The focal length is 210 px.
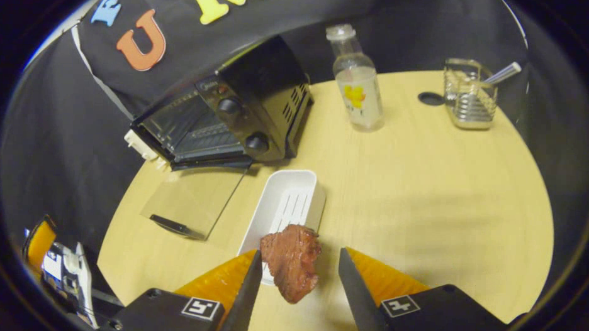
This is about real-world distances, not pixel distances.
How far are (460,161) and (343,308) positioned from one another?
24.3 centimetres

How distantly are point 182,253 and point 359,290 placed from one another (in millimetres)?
303

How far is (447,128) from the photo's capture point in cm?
23.8

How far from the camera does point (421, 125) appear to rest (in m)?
0.261

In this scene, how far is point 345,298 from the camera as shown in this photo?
0.150 m

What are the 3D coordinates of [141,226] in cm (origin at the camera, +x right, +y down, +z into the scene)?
(-39.2, 17.1, 38.4)

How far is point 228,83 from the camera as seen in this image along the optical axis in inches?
7.94

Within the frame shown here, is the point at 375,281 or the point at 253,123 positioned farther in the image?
the point at 253,123

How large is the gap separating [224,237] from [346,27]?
35.9 cm

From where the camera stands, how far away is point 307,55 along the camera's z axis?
0.540 meters

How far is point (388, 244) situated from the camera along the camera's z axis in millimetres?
174

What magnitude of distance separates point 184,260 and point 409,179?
14.08 inches

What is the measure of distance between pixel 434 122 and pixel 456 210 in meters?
0.168

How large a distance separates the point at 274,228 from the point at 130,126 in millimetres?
402

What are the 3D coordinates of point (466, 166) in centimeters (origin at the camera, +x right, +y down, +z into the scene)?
(22.0, -0.2, 18.8)

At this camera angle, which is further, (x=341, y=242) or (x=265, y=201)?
(x=265, y=201)

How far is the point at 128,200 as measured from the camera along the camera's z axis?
0.540m

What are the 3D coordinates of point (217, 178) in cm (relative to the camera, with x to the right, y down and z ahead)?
(-14.7, 2.6, 36.4)

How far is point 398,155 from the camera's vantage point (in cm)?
24.4

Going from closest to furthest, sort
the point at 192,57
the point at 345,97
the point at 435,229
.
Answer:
the point at 435,229, the point at 345,97, the point at 192,57

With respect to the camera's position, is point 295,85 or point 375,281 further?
point 295,85

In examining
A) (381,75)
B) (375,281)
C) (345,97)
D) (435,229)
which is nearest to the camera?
(375,281)

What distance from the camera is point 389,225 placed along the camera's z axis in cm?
18.8
